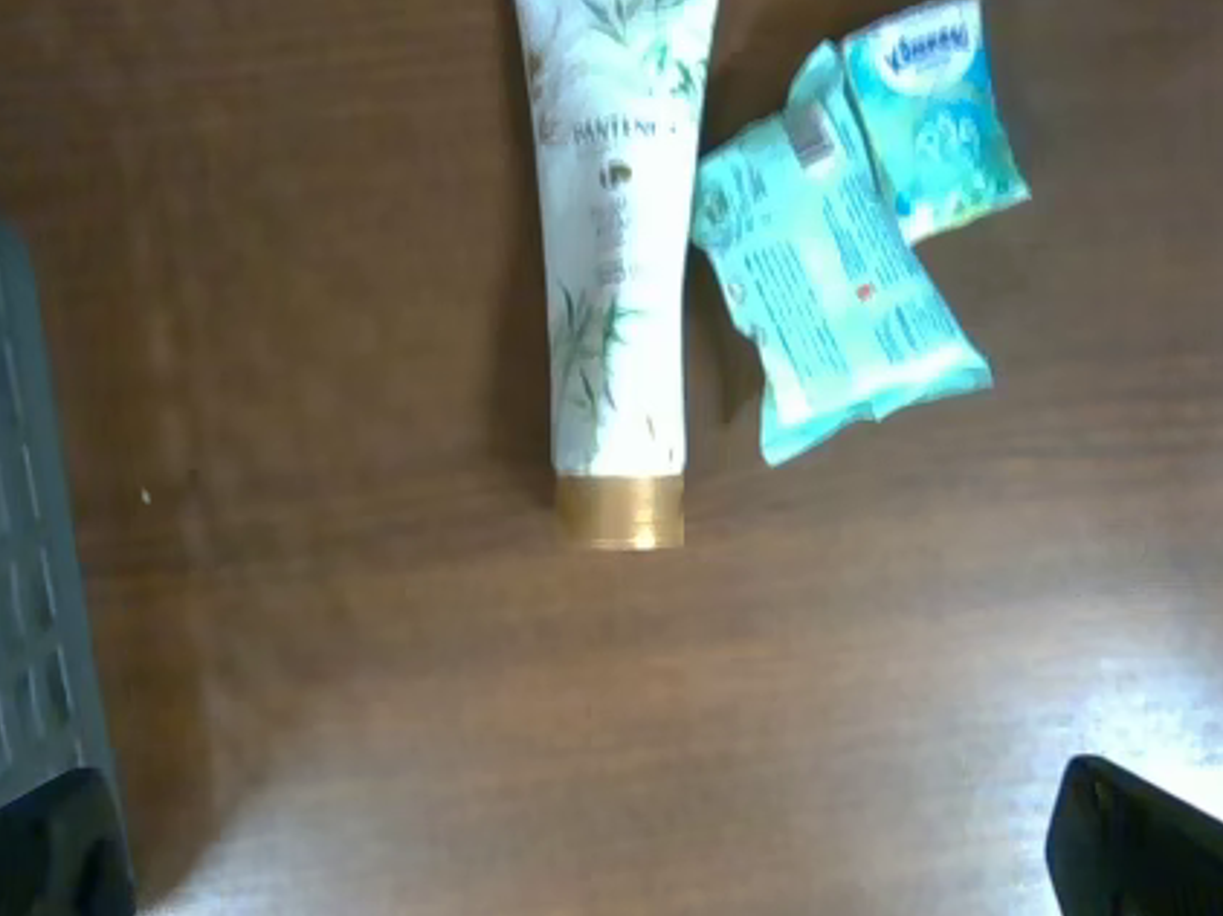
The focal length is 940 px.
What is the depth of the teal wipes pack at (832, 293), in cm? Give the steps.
Actual size ≈ 11.2 cm
Opposite edges: (768, 119), (878, 418)
Apparent size = √((878 - 768)² + (418 - 119)²) = 319 px
Distance from the camera = focal length · actual size / apparent size = 940 · 11.2 / 319 = 33.0 cm
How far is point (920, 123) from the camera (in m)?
0.32
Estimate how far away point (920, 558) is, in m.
0.38
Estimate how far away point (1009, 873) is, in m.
0.40
